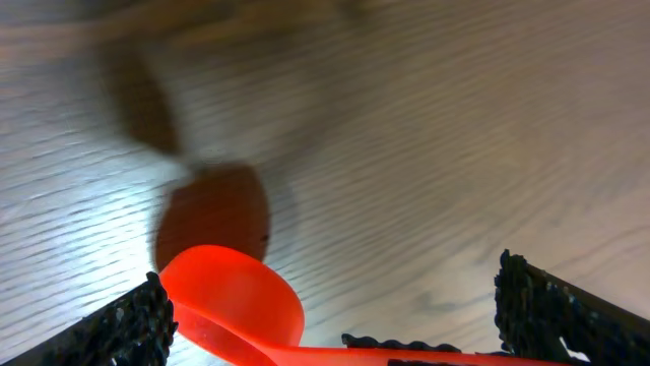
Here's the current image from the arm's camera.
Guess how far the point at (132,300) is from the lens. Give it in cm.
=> 7.9 centimetres
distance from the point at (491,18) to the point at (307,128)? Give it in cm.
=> 11.1 centimetres
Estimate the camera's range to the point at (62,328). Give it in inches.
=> 5.6 inches
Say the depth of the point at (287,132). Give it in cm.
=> 14.8 centimetres
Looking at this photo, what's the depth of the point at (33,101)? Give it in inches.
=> 4.3 inches
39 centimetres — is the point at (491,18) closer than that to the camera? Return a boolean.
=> true
